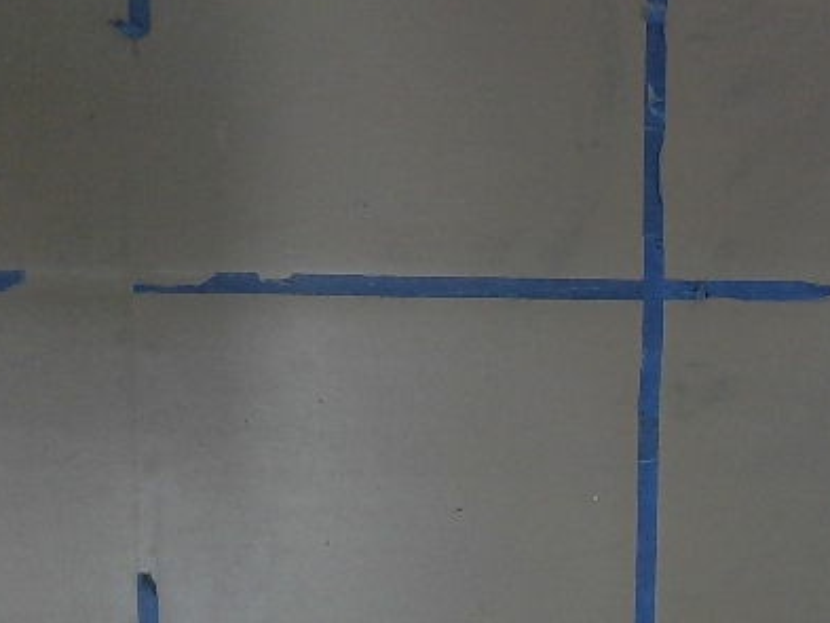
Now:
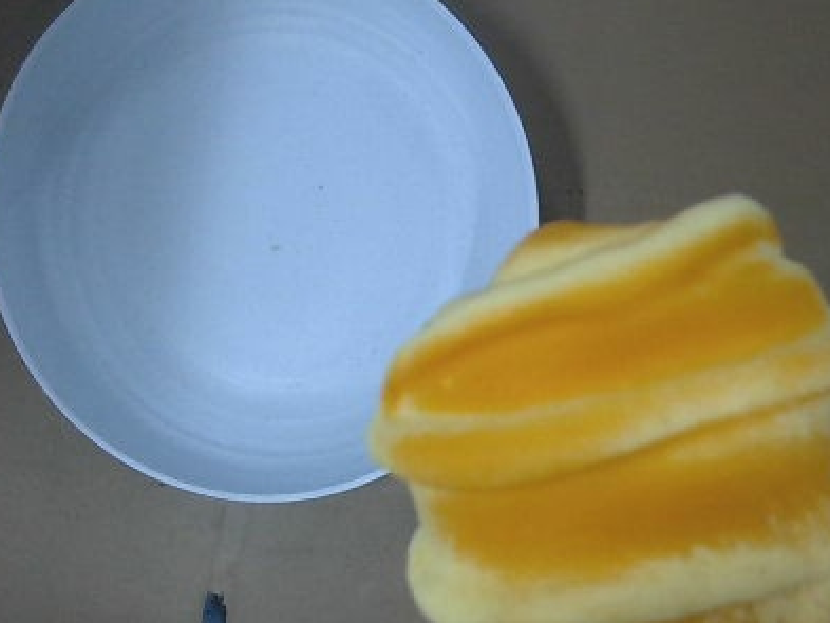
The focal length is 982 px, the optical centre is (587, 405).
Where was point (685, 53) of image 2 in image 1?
[421, 86]
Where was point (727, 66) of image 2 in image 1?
[455, 90]
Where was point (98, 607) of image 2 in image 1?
[51, 603]
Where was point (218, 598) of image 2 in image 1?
[147, 575]
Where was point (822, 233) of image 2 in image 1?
[553, 203]
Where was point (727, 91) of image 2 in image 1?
[459, 109]
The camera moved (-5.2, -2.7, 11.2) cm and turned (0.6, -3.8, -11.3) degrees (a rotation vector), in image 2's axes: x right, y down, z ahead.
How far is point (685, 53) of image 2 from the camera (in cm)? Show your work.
Match in image 1: (421, 86)
Lens distortion: small
Without the rotation = (421, 86) rotated by (-0.6, 3.8, 11.3) degrees = (551, 80)
Parallax in x = 551 − 685 = -134 px
Pixels from centre = 551 − 587 = -36 px
Depth = (focal length × move right − pixels from centre × move ahead) ÷ parallax = (982 × (-5.2) − (-36) × 11.2) ÷ (-134) = (-5106.4 − (-403.2)) ÷ (-134) = -4703.2 ÷ (-134) = 35.1 cm
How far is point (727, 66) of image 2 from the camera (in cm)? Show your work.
Match in image 1: (455, 90)
Lens distortion: small
Without the rotation = (455, 90) rotated by (-0.6, 3.8, 11.3) degrees = (583, 89)
Parallax in x = 583 − 727 = -144 px
Pixels from centre = 583 − 587 = -4 px
Depth = (focal length × move right − pixels from centre × move ahead) ÷ parallax = (982 × (-5.2) − (-4) × 11.2) ÷ (-144) = (-5106.4 − (-44.8)) ÷ (-144) = -5061.6 ÷ (-144) = 35.2 cm
